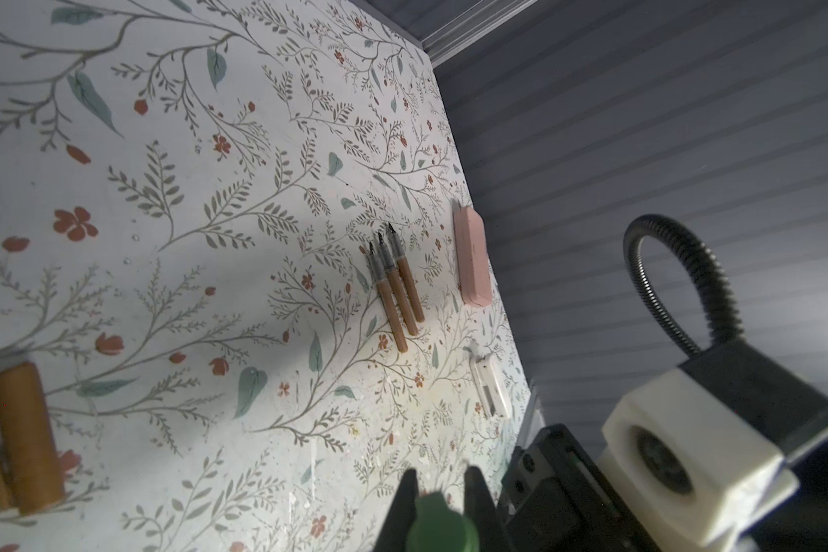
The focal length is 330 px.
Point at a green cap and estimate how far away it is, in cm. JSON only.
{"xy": [443, 533], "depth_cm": 6.9}
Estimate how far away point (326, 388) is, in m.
0.282
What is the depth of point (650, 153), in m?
0.595
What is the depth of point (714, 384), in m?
0.080
